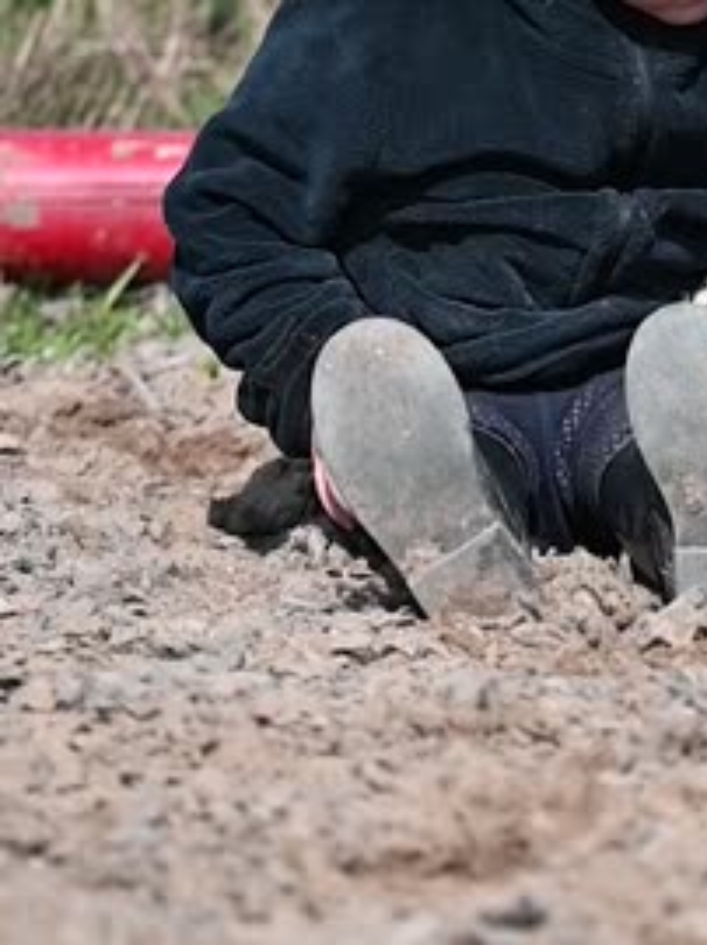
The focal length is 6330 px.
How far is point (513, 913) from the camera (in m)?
5.039
